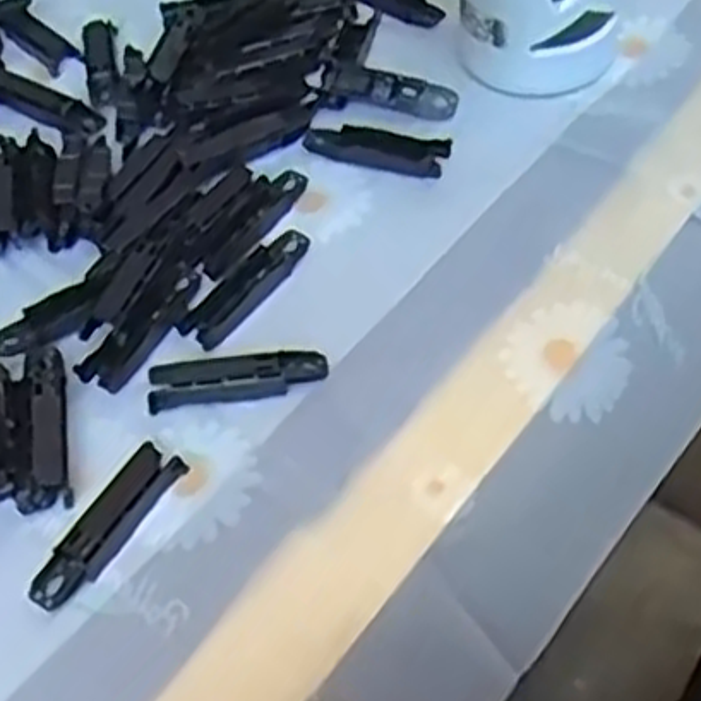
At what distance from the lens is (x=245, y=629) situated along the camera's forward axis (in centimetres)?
36.0

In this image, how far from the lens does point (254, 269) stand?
444 mm

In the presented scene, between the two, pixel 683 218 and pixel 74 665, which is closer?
pixel 74 665

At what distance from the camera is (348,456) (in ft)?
1.28

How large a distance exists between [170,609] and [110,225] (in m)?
0.17

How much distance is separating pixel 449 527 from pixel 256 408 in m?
0.08

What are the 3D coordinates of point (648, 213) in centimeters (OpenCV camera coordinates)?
(11.9, -5.5, 44.1)

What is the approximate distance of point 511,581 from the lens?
380 mm

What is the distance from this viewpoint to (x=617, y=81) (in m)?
0.49

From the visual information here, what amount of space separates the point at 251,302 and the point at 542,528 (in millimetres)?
142

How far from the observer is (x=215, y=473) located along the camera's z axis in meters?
0.39

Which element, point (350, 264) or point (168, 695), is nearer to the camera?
point (168, 695)

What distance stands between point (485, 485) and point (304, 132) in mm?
190

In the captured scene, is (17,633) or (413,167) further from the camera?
(413,167)

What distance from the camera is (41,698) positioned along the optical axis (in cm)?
35.4

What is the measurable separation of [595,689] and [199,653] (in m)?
0.59

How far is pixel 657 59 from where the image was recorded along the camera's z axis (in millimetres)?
498

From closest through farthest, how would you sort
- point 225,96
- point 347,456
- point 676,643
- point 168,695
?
point 168,695
point 347,456
point 225,96
point 676,643

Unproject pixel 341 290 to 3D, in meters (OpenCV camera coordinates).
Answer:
(-0.003, -0.024, 0.436)

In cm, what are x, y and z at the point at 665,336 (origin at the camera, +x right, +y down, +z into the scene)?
(12.0, -0.5, 42.3)

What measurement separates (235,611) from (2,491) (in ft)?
0.31

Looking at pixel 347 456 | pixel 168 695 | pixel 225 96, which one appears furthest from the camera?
pixel 225 96

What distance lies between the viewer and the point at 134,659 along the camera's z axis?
35.8cm
